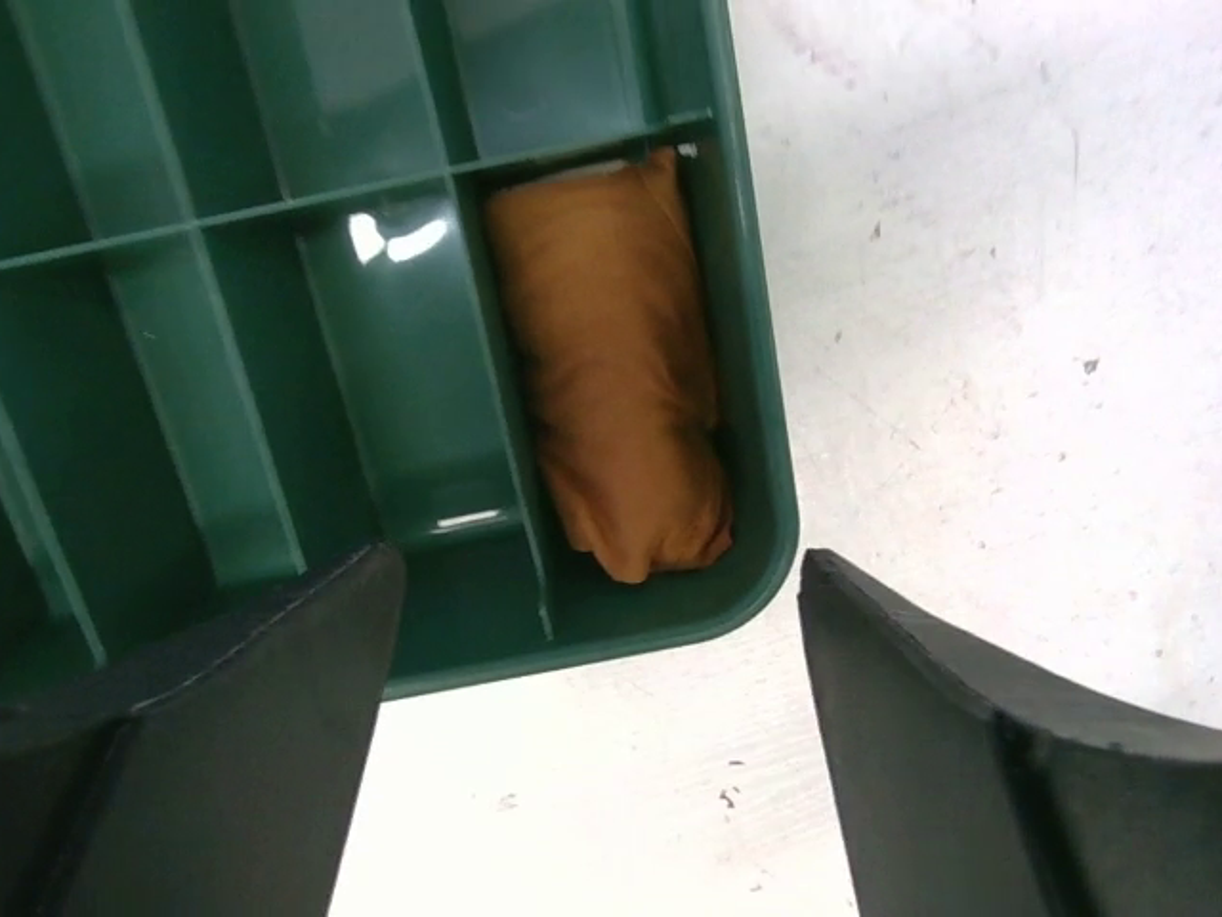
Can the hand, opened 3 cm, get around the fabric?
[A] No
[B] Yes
A
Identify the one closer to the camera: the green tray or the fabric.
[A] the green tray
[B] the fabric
B
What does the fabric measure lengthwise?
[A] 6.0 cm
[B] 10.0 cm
B
